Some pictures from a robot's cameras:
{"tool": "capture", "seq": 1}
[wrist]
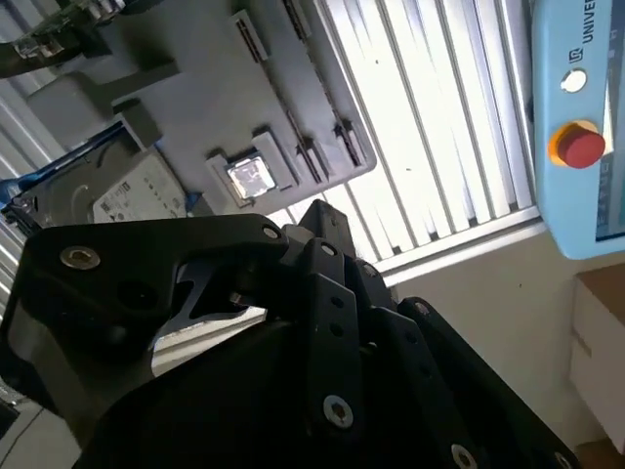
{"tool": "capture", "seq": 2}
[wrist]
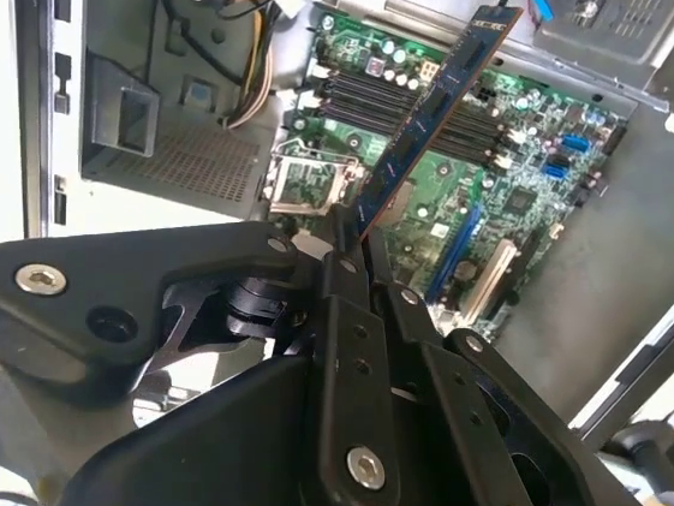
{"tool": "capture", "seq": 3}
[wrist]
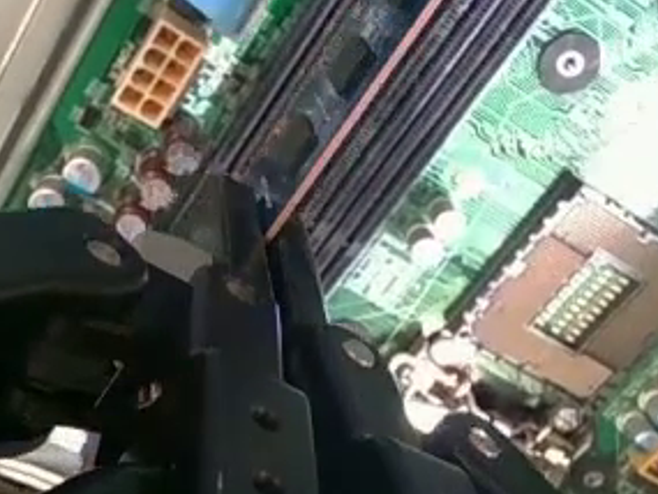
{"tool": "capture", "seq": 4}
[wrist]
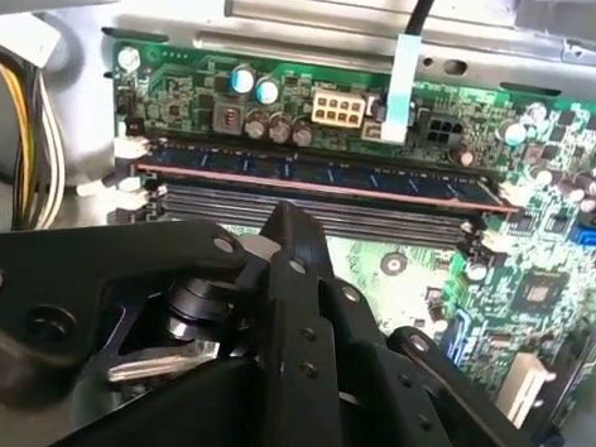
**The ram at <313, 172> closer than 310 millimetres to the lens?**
yes

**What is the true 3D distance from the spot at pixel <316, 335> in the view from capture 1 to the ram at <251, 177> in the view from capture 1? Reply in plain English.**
The spot at pixel <316, 335> in the view from capture 1 and the ram at <251, 177> in the view from capture 1 sit about 277 millimetres from each other.

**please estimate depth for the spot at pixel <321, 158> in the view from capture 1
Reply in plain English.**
The spot at pixel <321, 158> in the view from capture 1 sits 337 millimetres from the camera.

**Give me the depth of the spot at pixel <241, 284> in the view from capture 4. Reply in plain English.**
The depth of the spot at pixel <241, 284> in the view from capture 4 is 109 millimetres.

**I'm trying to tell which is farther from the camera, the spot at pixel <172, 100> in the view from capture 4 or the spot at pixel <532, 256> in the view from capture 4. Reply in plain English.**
Of the spot at pixel <172, 100> in the view from capture 4 and the spot at pixel <532, 256> in the view from capture 4, the more remote from the camera is the spot at pixel <532, 256> in the view from capture 4.

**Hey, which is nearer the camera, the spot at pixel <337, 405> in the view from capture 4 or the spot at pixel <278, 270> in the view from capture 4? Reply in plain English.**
Between the spot at pixel <337, 405> in the view from capture 4 and the spot at pixel <278, 270> in the view from capture 4, the one more in the foreground is the spot at pixel <337, 405> in the view from capture 4.

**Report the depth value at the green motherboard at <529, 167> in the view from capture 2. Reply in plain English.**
Seen from the camera, the green motherboard at <529, 167> in the view from capture 2 lies at a depth of 376 millimetres.

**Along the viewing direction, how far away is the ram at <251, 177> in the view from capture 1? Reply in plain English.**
The ram at <251, 177> in the view from capture 1 lies at roughly 340 millimetres from the camera.

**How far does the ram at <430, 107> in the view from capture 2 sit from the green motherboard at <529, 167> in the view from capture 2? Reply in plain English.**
The segment joining the green motherboard at <529, 167> in the view from capture 2 and the ram at <430, 107> in the view from capture 2 has a length of 268 millimetres.

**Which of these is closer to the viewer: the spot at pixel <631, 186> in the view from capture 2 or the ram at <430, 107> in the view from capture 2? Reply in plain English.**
Between the spot at pixel <631, 186> in the view from capture 2 and the ram at <430, 107> in the view from capture 2, the one that comes first in depth is the ram at <430, 107> in the view from capture 2.

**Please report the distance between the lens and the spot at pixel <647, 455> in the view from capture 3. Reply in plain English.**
The camera sees the spot at pixel <647, 455> in the view from capture 3 at a depth of 219 millimetres.

